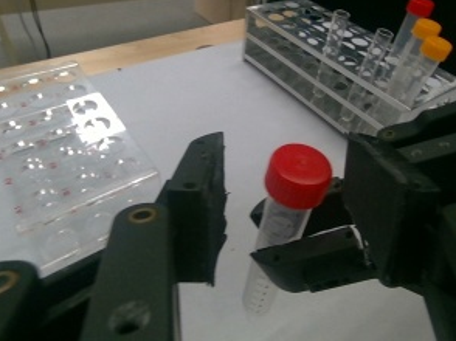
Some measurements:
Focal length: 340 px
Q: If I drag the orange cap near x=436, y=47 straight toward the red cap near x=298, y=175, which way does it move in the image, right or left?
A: left
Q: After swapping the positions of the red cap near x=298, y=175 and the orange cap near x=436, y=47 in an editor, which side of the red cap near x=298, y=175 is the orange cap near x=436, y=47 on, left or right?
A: left
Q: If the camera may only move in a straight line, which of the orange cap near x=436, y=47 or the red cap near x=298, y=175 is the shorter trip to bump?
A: the red cap
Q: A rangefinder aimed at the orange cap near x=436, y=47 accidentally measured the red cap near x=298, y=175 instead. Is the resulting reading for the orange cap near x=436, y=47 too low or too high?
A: too low
